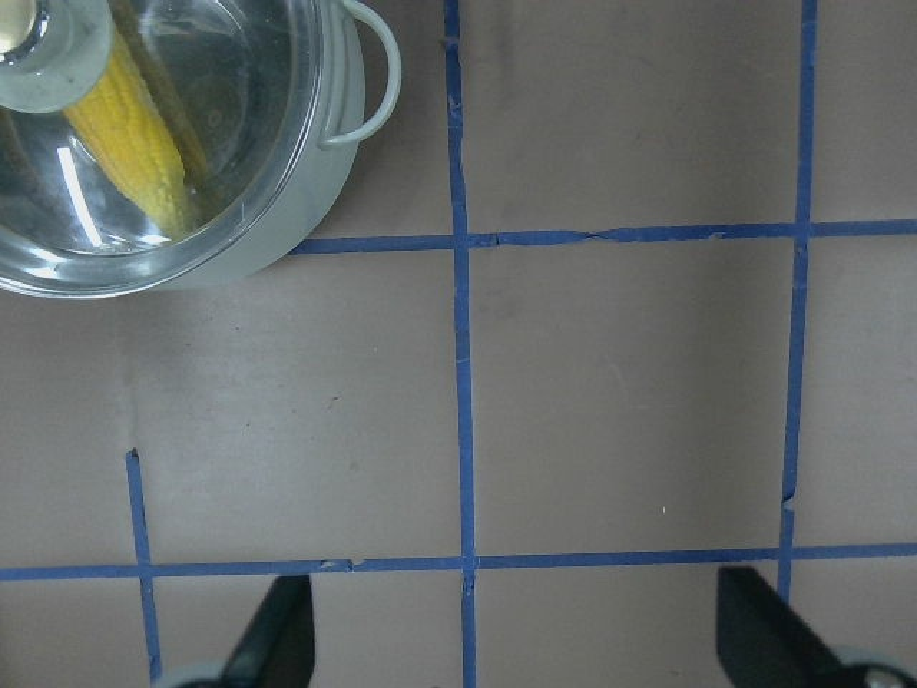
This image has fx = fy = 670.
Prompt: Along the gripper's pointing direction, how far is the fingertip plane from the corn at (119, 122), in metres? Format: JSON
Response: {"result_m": 0.22}

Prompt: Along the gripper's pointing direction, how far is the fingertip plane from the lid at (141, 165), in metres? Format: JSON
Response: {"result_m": 0.23}

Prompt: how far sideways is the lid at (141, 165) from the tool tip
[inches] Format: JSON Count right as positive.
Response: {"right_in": -8}

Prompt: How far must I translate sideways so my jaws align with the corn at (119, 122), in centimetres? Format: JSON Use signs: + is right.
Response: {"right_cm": -20}

